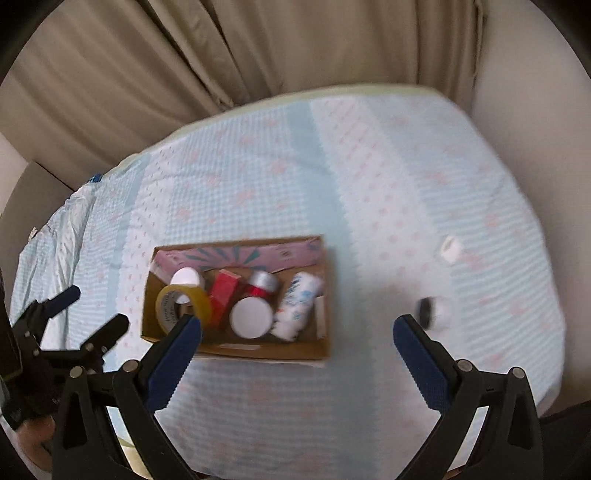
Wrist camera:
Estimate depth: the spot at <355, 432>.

25.7cm

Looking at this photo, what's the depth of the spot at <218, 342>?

35.5cm

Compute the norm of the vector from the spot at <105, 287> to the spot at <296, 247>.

56.7cm

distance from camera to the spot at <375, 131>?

47.6cm

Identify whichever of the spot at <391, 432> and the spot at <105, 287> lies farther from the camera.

the spot at <105, 287>

